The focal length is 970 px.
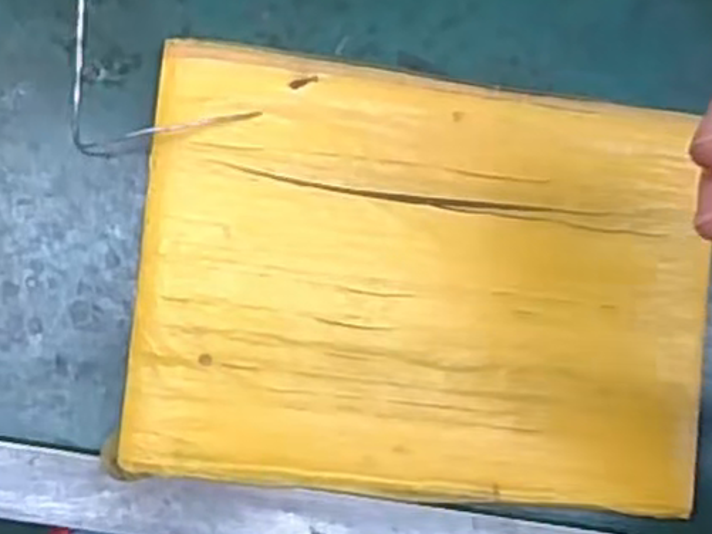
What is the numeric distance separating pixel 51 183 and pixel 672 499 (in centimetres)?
23.9

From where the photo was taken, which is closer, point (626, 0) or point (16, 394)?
point (16, 394)

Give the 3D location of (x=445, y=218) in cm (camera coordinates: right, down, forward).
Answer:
(2.9, -1.6, 32.6)

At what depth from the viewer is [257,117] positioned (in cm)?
31.7

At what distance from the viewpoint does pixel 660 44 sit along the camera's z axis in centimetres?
36.1

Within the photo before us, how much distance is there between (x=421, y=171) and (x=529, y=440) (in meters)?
0.098

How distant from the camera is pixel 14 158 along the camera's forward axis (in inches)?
12.41

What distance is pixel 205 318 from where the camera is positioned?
1.019 feet

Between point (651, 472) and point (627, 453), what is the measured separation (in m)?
0.011

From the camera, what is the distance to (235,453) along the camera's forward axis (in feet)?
1.013

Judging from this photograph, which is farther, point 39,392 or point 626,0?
point 626,0

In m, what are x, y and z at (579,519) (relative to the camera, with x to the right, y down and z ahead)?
(0.078, 0.090, 0.345)

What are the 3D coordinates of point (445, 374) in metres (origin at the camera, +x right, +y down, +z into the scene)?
(0.029, 0.036, 0.324)

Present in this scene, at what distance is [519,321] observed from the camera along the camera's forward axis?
33.1cm

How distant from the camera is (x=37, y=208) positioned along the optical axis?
12.46 inches

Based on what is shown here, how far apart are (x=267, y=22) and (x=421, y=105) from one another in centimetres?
6.1

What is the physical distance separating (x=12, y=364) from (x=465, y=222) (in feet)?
0.516

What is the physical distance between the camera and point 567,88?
1.159ft

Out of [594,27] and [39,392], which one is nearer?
[39,392]

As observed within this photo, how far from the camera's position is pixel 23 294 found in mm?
314

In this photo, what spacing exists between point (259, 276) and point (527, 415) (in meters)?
0.102
